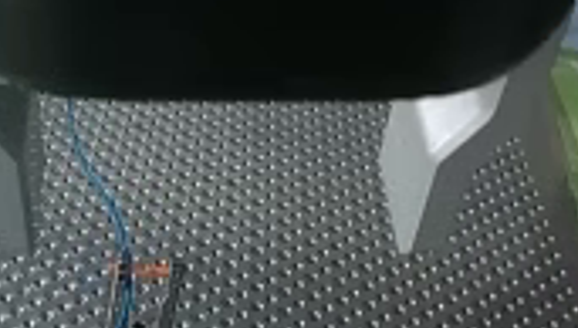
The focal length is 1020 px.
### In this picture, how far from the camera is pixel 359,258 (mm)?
Pixel 359,258 sits about 776mm away.

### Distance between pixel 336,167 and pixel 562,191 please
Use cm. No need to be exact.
Straight line: 19cm.

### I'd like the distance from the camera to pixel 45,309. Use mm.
It's 665mm away.

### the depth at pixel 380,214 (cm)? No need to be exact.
83cm from the camera.

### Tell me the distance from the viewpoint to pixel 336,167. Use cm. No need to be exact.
It's about 87cm away.

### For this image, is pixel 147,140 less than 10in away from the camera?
no

